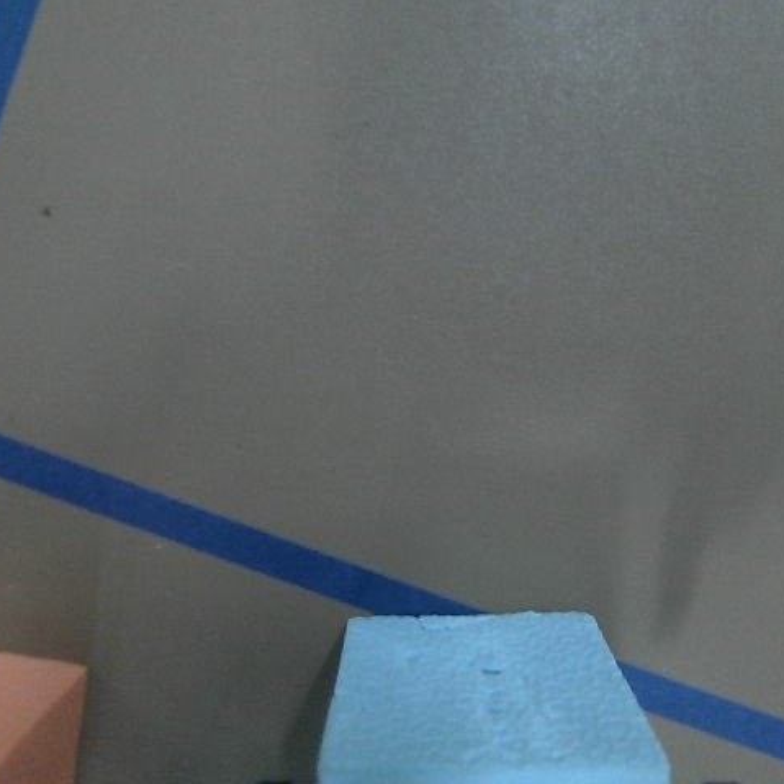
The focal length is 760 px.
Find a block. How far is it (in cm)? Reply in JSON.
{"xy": [519, 698], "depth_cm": 13.9}
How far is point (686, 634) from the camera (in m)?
0.184
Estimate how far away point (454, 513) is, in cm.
17.9
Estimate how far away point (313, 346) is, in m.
0.173
